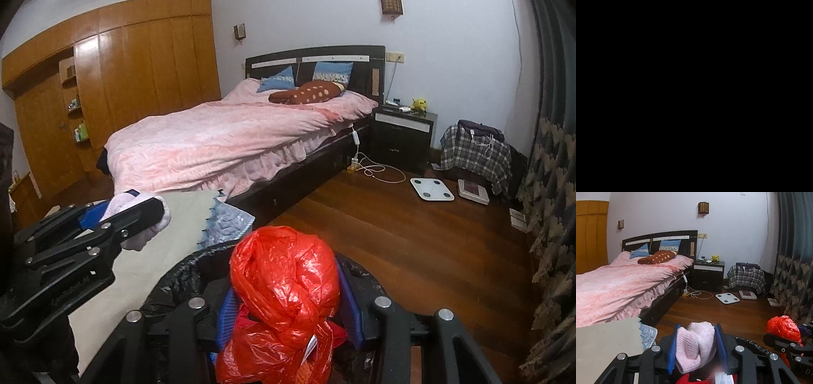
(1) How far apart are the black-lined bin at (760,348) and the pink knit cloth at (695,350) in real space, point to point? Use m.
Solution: They're about 0.30 metres apart.
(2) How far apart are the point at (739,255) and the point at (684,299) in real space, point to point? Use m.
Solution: They're about 1.26 metres apart.
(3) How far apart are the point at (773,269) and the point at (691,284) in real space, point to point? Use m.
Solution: They're about 1.60 metres apart.
